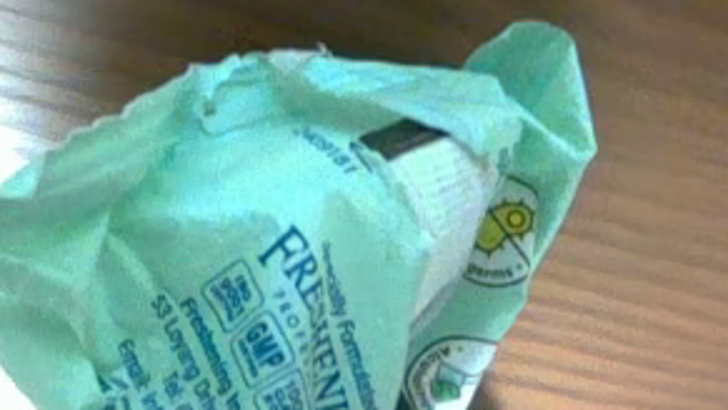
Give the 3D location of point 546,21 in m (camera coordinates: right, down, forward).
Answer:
(0.025, -0.025, 0.115)

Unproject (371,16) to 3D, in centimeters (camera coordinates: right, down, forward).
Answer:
(0.1, -2.5, 10.8)

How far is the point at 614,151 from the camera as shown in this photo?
0.13m

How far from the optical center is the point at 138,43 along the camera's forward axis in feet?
0.34

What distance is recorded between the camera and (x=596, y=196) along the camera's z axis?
129 millimetres

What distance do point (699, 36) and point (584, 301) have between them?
0.04 meters

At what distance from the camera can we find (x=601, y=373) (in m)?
0.14

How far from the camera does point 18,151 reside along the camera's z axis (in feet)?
0.34

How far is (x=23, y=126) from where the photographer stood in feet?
0.34

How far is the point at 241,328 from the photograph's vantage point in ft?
0.21

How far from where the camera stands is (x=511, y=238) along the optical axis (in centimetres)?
10.0

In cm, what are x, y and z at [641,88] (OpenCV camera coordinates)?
(3.9, -1.7, 12.3)

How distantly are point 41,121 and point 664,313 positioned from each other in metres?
0.10

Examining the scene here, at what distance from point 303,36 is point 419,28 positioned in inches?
0.62

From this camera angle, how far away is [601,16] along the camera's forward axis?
11.7 cm
